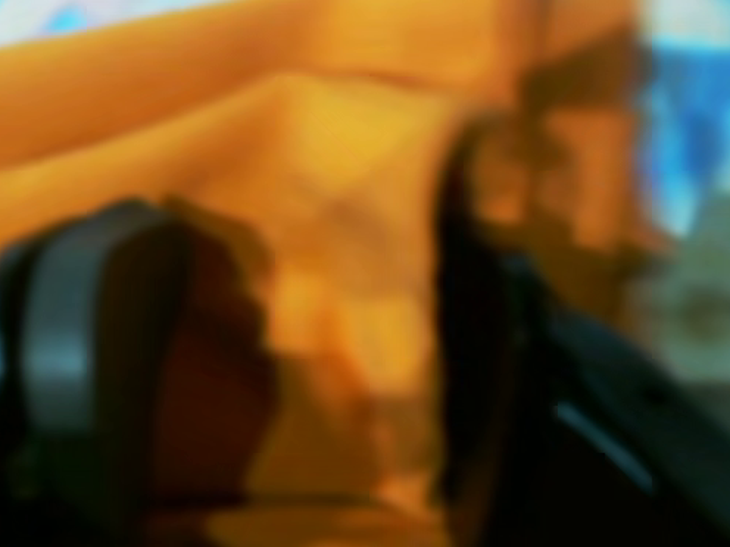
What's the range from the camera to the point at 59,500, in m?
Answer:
0.083 m
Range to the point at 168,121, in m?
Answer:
0.110 m
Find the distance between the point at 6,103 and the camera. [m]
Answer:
0.113 m
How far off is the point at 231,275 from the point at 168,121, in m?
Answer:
0.023 m
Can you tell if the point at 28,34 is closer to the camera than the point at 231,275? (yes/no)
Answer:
No
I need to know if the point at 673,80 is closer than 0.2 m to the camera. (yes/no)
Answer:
Yes
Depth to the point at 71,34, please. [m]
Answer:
0.118 m
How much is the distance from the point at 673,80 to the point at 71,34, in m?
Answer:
0.090 m
